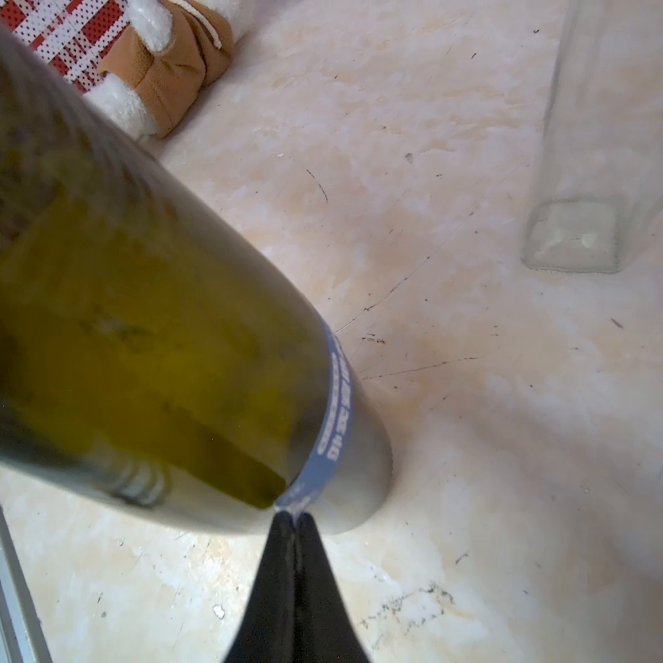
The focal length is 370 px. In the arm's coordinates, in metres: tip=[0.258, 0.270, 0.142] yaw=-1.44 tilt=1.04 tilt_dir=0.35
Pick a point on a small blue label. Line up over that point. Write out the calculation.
Small blue label: at (324, 459)
Going straight down, the gripper lands at: (368, 552)
Gap right in the picture: about 0.012 m, after correcting for the viewing angle (in raw pixels, the point is left of the landing spot)
Gap up in the picture: about 0.019 m
Picture right, in the arm's axes = (cos(yaw), sin(yaw)) = (cos(-1.44), sin(-1.44)) = (0.130, -0.991)
Picture up, in the arm's axes = (-sin(yaw), cos(yaw)) = (0.991, 0.130)
Move = gap right * picture right + gap up * picture up = 0.012 * (0.130, -0.991) + 0.019 * (0.991, 0.130) = (0.020, -0.009) m
Goal = tip + move = (0.258, 0.270) + (0.020, -0.009) = (0.278, 0.261) m
Length of the move = sqrt(0.020^2 + (-0.009)^2) = 0.022 m
Already lined up (within 0.02 m)? 0.022 >= 0.02, so no
